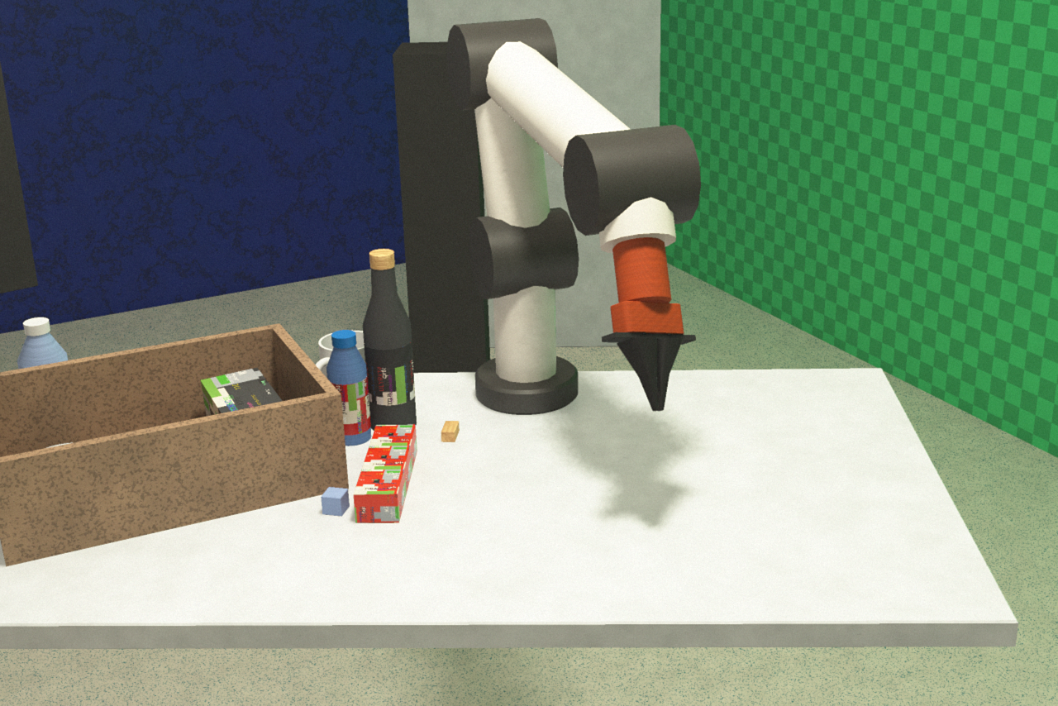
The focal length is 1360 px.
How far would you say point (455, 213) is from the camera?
2.928m

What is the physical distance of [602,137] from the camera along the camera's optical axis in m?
1.404

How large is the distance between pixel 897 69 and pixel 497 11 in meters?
1.203

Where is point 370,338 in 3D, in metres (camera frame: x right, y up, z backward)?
(-0.196, 0.018, -1.683)

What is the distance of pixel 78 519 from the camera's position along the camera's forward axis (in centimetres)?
146.1

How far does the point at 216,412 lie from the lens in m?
1.641

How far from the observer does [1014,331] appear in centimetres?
376.0

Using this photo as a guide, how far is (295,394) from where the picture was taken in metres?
1.696

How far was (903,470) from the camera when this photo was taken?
1.596 metres

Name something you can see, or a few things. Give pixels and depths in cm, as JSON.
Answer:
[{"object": "block", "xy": [335, 501], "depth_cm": 152.1}, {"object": "box", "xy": [385, 474], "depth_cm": 153.8}]

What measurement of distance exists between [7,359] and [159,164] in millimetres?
870

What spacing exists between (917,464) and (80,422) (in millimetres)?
1017

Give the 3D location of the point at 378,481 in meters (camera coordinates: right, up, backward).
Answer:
(-0.169, -0.144, -1.523)

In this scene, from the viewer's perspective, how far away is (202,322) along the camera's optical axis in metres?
4.860

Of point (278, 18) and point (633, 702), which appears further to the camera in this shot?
point (278, 18)

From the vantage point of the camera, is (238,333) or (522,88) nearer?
(522,88)

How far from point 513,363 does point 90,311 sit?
3.526 metres

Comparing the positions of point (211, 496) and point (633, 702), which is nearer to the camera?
point (211, 496)
